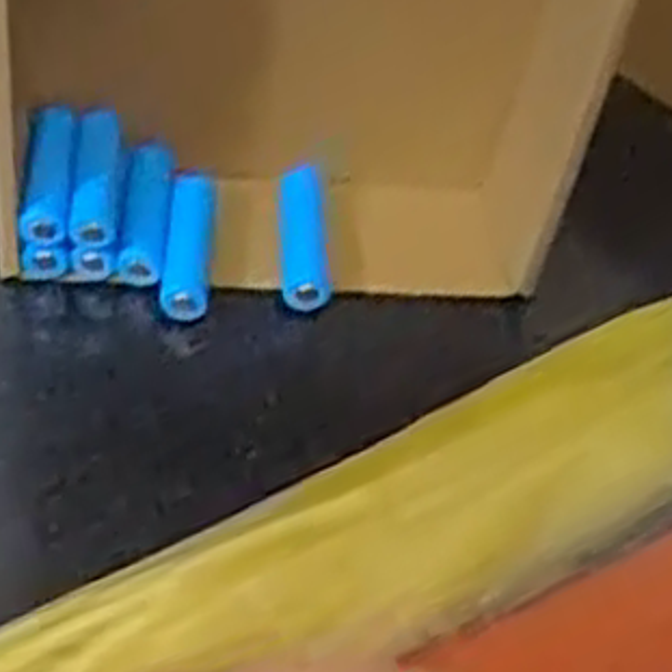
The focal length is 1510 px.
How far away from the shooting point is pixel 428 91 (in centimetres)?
47.3

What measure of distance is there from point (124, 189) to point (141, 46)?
0.043 metres

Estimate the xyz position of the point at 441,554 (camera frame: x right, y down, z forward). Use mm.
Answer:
(18, 38, 265)

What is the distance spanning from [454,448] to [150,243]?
0.196 m

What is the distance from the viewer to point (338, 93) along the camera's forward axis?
0.471 metres

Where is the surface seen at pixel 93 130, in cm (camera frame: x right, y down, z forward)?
(-7.3, -6.2, 45.4)

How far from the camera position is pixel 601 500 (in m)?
0.277

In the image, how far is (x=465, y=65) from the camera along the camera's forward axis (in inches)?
18.35

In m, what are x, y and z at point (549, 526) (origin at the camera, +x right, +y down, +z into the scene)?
(0.037, 0.034, 0.271)

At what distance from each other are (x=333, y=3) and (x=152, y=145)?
0.242 ft

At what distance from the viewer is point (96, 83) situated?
0.454 metres

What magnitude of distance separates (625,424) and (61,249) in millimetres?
210

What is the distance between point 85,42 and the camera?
1.439 ft

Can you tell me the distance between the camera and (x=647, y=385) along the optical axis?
0.290 meters

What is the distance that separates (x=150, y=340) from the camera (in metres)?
0.449

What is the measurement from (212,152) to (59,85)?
0.057m

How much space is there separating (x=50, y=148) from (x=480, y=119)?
0.442 feet

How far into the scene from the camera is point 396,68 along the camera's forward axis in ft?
1.527
